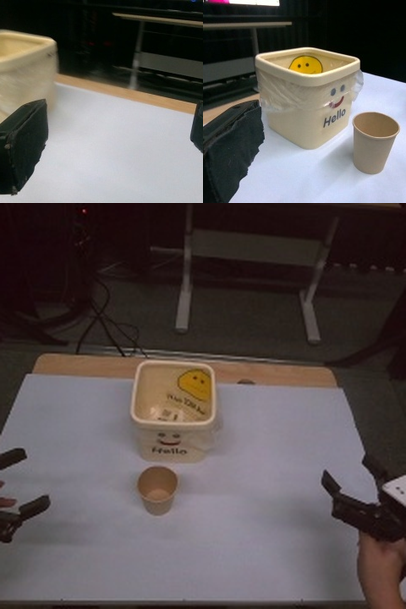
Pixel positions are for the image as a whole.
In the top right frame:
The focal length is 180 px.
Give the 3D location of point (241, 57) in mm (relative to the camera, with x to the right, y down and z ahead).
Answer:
(-640, -452, 2025)

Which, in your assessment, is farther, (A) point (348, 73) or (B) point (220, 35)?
(B) point (220, 35)

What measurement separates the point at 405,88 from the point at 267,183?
0.554 m

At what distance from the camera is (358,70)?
360 millimetres

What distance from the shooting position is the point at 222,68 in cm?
179.9

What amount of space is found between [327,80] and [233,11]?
76.18 inches

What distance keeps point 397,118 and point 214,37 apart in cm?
178.4

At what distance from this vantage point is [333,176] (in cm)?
28.6

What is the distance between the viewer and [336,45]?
1.292 m

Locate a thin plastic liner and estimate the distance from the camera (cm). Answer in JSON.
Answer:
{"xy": [277, 95], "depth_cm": 33.3}

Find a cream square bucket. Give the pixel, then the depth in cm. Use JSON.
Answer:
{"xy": [308, 95], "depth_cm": 28.6}

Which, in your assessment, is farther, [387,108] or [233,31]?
[233,31]

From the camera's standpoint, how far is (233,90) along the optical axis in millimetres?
2047

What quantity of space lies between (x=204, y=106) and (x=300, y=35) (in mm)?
1465

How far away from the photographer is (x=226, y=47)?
187.1cm

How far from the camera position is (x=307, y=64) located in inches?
17.74

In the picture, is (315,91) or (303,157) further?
(303,157)

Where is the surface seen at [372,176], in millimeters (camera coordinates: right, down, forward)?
(109, 121, 281)

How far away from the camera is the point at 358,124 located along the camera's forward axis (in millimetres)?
304

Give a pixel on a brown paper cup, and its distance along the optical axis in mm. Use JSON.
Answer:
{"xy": [375, 140], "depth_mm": 246}
